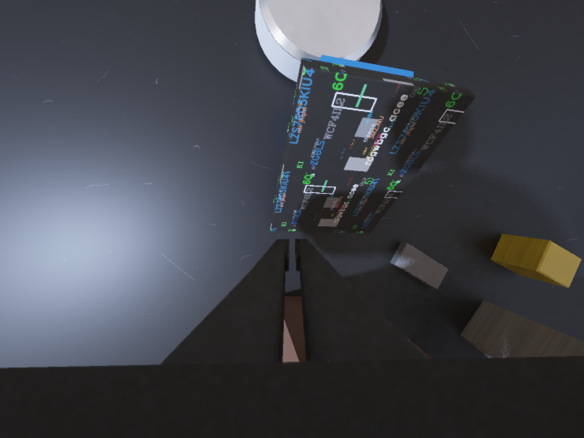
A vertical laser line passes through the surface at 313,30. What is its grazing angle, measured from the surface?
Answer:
90 degrees.
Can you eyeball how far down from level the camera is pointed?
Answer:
78 degrees.
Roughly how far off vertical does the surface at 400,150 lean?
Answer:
42 degrees.
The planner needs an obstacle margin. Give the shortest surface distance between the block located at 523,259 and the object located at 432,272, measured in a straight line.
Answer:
5.5 centimetres.
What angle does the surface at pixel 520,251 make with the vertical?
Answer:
0 degrees.
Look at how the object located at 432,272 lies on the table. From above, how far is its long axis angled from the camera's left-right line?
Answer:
30 degrees.
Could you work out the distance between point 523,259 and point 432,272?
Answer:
7.9 centimetres.
